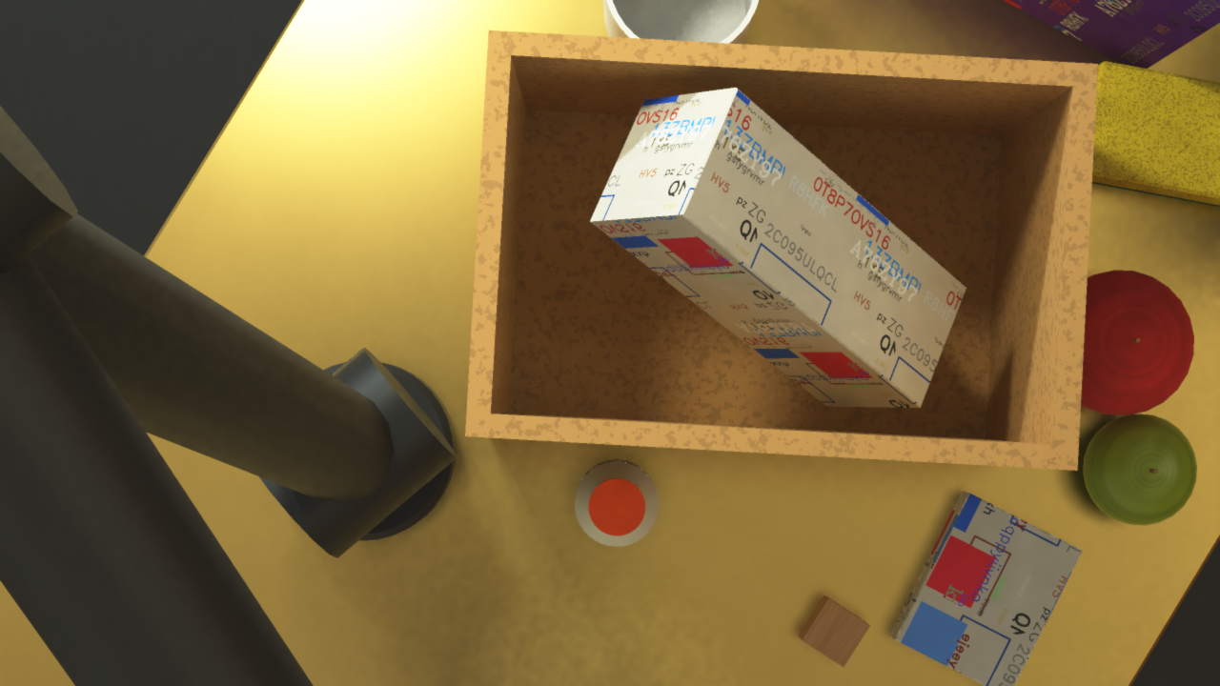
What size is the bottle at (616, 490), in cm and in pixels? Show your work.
Physical size ≈ 4.7 cm
Edge pixels: (616, 459), (616, 546)
Apparent size = 546 - 459 = 87 px
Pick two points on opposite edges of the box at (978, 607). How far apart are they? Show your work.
Physical size ≈ 9.2 cm
Edge pixels: (949, 666), (1022, 520)
Apparent size = √((1022 - 949)² + (666 - 520)²) = 163 px
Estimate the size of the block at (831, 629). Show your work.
Physical size ≈ 3.0 cm
Edge pixels: (811, 616), (856, 645)
Apparent size = √((856 - 811)² + (645 - 616)²) = 54 px
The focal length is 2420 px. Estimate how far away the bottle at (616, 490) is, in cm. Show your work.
Distance from the camera = focal length × physical size / apparent size = 2420 × 4.7 / 87 = 130.7 cm
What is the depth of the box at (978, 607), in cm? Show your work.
Distance from the camera = focal length × physical size / apparent size = 2420 × 9.2 / 163 = 136.6 cm
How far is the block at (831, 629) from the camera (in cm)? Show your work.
Distance from the camera = focal length × physical size / apparent size = 2420 × 3.0 / 54 = 134.4 cm
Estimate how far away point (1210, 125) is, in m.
1.37
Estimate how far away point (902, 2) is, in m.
1.41
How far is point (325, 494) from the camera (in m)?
1.23
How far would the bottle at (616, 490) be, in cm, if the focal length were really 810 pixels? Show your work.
Distance from the camera = focal length × physical size / apparent size = 810 × 4.7 / 87 = 43.8 cm
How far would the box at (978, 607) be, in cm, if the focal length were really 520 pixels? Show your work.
Distance from the camera = focal length × physical size / apparent size = 520 × 9.2 / 163 = 29.3 cm
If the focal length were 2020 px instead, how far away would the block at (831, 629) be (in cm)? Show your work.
Distance from the camera = focal length × physical size / apparent size = 2020 × 3.0 / 54 = 112.2 cm
